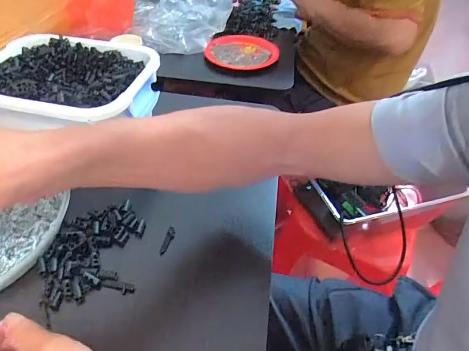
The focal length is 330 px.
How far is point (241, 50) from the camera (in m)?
0.75
